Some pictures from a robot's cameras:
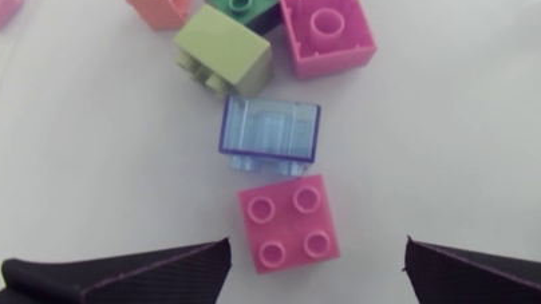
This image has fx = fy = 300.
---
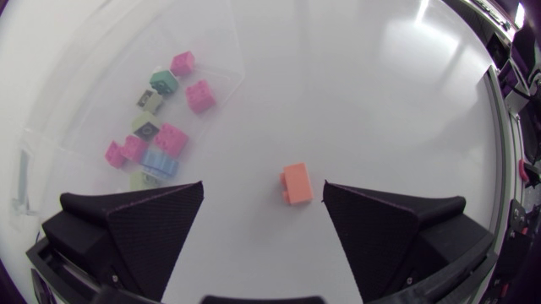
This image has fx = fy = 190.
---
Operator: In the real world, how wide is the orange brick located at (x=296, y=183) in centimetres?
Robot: roughly 2.2 centimeters
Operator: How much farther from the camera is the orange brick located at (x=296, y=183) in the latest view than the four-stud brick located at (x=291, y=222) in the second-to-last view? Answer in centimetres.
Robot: 4.4 centimeters
